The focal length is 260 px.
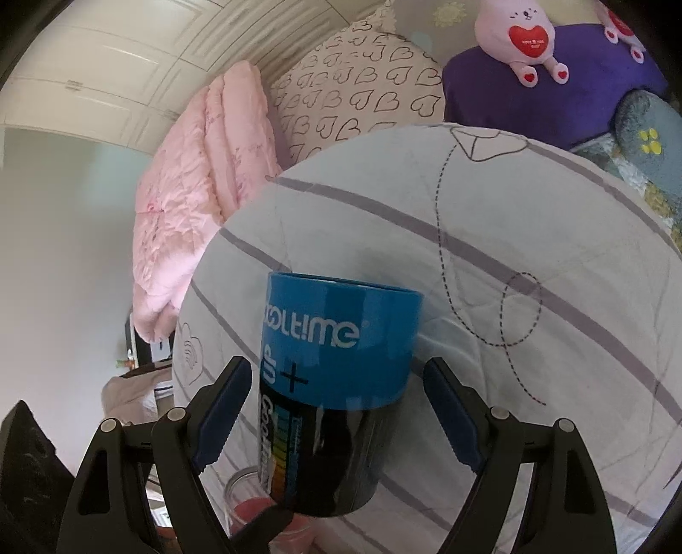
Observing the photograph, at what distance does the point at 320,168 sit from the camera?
163 millimetres

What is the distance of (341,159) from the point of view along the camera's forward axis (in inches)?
6.05

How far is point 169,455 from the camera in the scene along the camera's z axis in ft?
0.169

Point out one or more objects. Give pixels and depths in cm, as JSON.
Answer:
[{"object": "cup", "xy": [337, 396], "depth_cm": 8.4}]

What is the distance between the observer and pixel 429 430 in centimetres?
11.2

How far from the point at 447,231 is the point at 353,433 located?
0.319ft

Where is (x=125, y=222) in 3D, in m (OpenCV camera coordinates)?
(-1.878, -0.619, 1.723)

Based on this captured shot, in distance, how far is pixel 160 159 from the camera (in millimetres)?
933

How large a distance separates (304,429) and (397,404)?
3.9 centimetres

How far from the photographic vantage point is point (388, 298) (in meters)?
0.086

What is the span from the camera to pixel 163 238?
2.380 feet

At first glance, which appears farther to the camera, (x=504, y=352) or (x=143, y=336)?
(x=143, y=336)

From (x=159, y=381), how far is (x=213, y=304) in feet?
2.529

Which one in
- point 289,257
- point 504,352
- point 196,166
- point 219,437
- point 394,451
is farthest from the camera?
point 196,166

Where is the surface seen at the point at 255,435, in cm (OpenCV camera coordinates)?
(-6.6, 11.8, 18.6)

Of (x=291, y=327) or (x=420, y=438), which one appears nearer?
(x=291, y=327)

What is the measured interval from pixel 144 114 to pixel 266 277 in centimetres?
189.2

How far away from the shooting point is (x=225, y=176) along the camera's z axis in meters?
0.645
